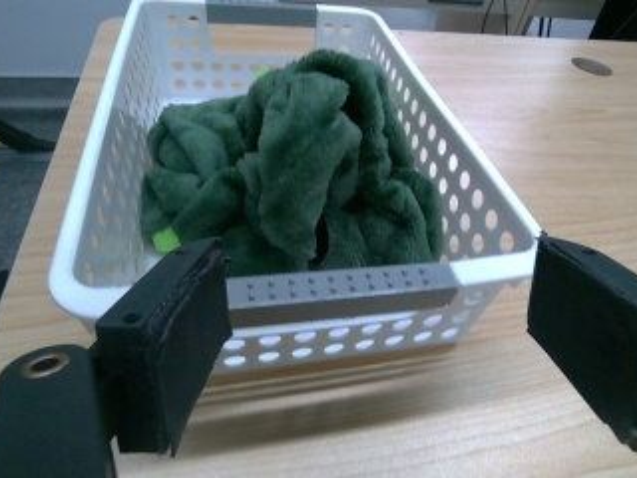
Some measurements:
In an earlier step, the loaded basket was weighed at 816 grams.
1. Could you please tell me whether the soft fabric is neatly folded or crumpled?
The fabric is crumpled.
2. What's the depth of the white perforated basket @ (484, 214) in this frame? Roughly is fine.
about 20 centimetres
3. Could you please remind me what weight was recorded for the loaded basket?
The recorded weight was 816 grams.
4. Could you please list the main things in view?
Basket, green cloth, wooden table, black gripper fingers
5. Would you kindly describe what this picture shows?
A robot's black gripper is positioned near a white perforated basket holding a dark green plush cloth on a wooden table.
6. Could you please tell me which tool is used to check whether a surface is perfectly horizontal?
A spirit level
